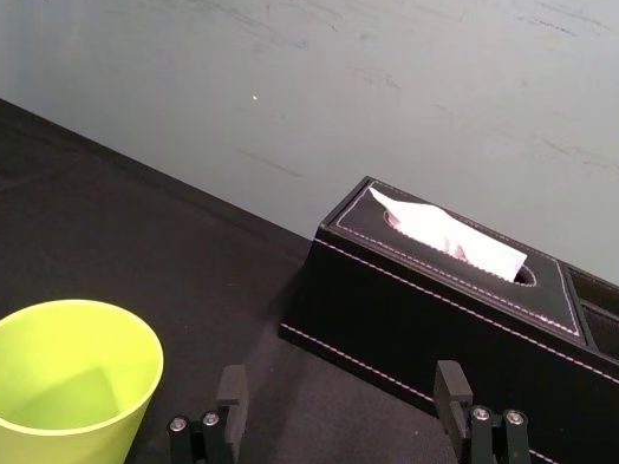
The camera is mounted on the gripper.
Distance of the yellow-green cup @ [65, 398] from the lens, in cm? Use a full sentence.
The camera depth at the yellow-green cup @ [65, 398] is 20.8 centimetres.
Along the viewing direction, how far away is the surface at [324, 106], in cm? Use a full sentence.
The surface at [324, 106] sits 68.4 centimetres from the camera.
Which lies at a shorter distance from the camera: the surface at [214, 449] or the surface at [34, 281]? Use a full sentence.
Measured from the camera, the closer of the surface at [214, 449] and the surface at [34, 281] is the surface at [214, 449].
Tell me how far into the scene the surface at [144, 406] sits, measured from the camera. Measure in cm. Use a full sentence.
Looking through the camera, the surface at [144, 406] is about 16.9 centimetres away.
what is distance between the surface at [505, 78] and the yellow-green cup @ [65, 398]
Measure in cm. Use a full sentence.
In the real scene, the surface at [505, 78] and the yellow-green cup @ [65, 398] are separated by 59.3 centimetres, point to point.
